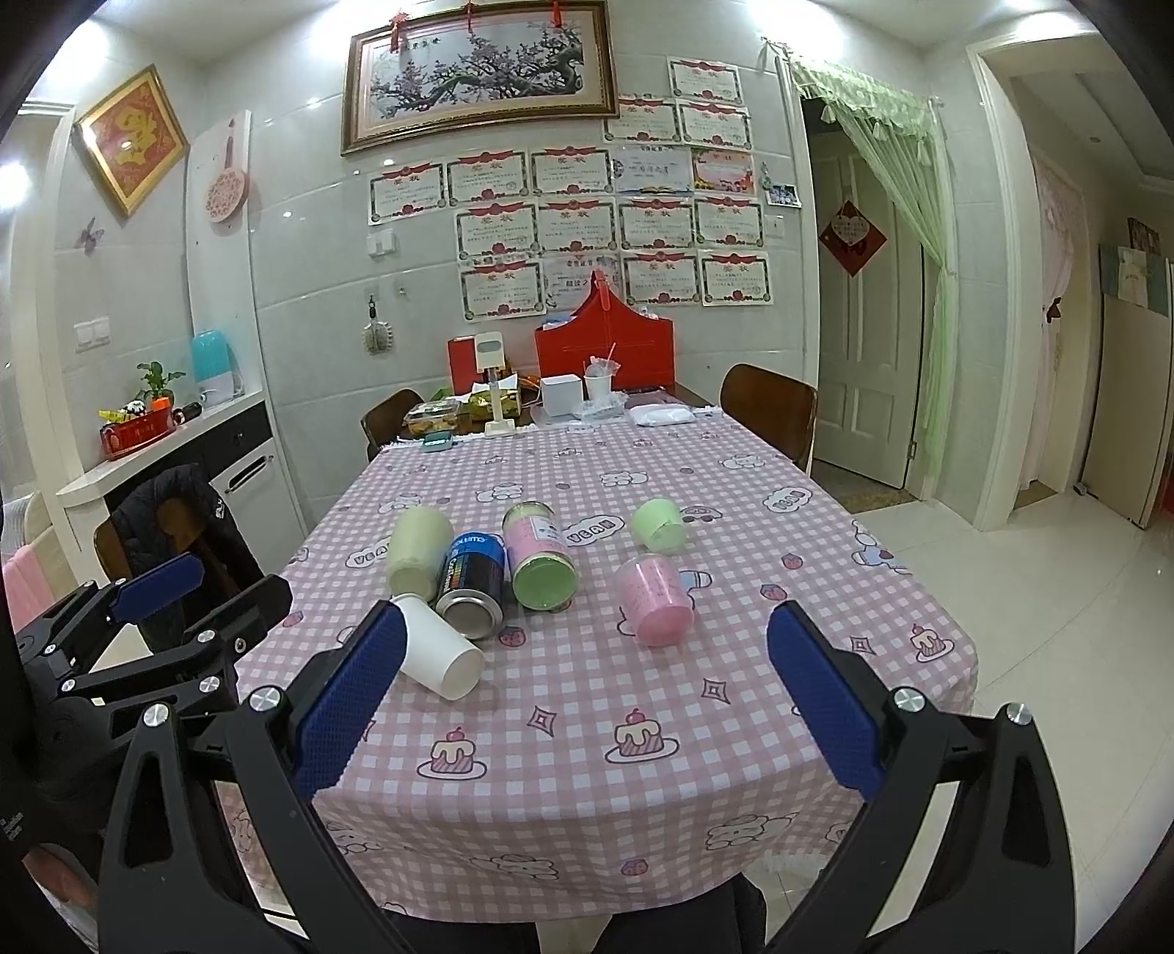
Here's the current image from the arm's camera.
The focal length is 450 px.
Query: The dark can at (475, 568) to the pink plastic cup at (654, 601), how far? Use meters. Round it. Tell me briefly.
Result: Estimated: 0.18 m.
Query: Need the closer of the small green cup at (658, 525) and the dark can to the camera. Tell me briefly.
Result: Going with the dark can.
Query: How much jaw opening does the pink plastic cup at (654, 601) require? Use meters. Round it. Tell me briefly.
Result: About 0.06 m across.
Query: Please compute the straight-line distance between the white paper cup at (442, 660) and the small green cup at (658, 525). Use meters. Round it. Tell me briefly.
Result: Close to 0.29 m.
